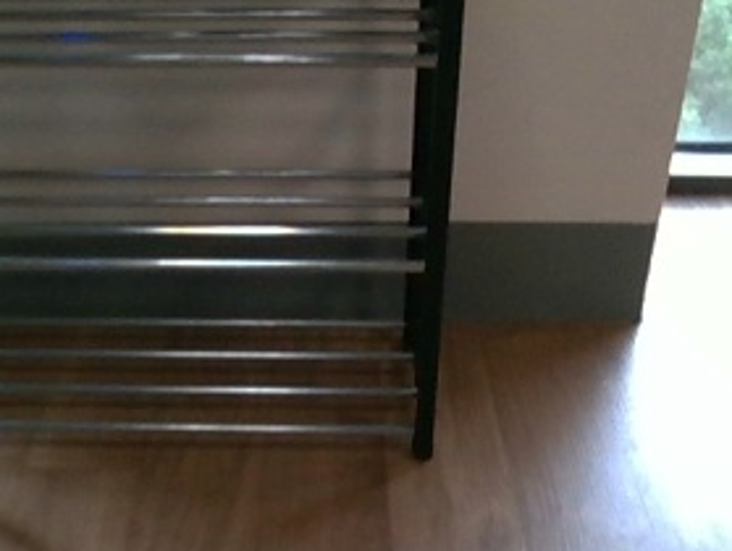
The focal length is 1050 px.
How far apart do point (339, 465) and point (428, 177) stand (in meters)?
0.27

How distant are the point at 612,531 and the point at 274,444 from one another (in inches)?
12.21

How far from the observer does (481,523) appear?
865 mm

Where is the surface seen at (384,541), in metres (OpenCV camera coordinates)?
(0.015, 0.218, 0.840)

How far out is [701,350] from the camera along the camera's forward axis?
45.03 inches

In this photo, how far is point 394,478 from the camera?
3.008 feet

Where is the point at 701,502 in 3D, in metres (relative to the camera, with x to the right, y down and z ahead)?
(0.290, 0.197, 0.902)

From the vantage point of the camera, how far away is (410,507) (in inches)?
34.77

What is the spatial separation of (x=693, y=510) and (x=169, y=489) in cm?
45.2

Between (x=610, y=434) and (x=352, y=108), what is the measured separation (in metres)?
0.41

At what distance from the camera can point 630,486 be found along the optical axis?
0.92 m

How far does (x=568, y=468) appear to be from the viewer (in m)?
0.94

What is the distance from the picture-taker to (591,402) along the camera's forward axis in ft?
3.42

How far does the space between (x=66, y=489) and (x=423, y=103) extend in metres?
0.50

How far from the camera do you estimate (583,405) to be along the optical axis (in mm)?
1035

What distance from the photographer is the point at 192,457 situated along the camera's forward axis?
0.93 m

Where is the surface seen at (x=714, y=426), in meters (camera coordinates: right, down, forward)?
(0.334, 0.146, 1.009)

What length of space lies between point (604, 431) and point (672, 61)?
0.37m
